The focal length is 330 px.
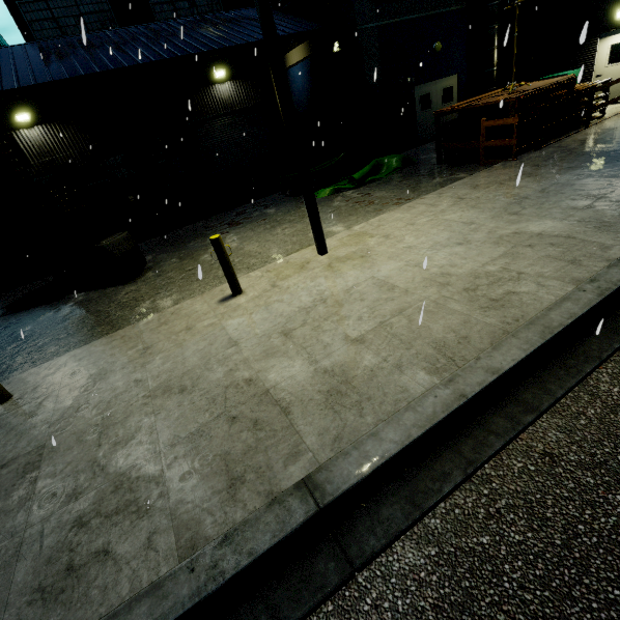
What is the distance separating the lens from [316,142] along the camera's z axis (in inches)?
795

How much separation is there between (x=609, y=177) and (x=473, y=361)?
21.5ft

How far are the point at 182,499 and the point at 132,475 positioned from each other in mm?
760

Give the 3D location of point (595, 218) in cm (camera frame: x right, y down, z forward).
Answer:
(482, -155, 558)

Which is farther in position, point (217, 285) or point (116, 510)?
point (217, 285)

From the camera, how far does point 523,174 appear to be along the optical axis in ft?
27.8

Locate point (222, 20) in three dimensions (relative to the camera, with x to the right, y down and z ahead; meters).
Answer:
(-4.19, -13.86, 15.99)

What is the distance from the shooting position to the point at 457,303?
4.50m

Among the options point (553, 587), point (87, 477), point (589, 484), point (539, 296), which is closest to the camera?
point (553, 587)

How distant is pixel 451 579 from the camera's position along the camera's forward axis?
227 centimetres

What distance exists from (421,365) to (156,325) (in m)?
4.89

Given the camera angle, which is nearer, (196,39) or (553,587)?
(553,587)

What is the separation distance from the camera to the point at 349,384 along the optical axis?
12.2 ft

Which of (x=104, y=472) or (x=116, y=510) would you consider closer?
(x=116, y=510)

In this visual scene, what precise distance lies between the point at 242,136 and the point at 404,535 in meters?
21.8

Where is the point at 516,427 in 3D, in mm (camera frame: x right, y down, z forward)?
(1884, 1072, 3002)

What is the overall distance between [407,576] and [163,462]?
2.48 metres

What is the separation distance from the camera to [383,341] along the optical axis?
4.20 m

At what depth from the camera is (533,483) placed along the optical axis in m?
2.65

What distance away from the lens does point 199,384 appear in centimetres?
439

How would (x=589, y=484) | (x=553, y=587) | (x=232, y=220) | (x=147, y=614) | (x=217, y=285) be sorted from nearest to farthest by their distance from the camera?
(x=553, y=587), (x=147, y=614), (x=589, y=484), (x=217, y=285), (x=232, y=220)

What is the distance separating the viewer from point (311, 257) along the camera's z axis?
7222 mm

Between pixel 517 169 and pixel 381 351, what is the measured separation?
8.09 m
